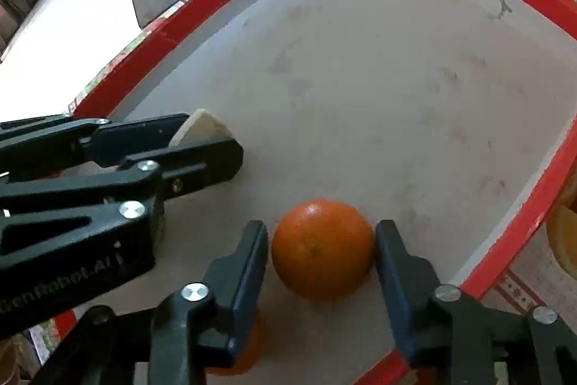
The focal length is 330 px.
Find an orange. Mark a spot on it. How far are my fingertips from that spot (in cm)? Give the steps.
Where the fingertips would meet: at (321, 239), depth ≈ 12.9 cm
Orange: at (324, 241), depth ≈ 10.0 cm
Forward = object depth − fingertip depth = 10.0 − 12.9 = -2.9 cm
Right of the fingertips ≈ 0.0 cm
Down from the fingertips ≈ -0.8 cm
Straight-line distance = √(forward² + right² + down²) = √((-2.9)² + 0.0² + (-0.8)²) = 3.0 cm
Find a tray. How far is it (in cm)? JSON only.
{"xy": [387, 67], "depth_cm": 15.7}
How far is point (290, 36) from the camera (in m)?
0.178
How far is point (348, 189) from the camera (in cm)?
13.6
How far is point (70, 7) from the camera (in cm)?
203.9
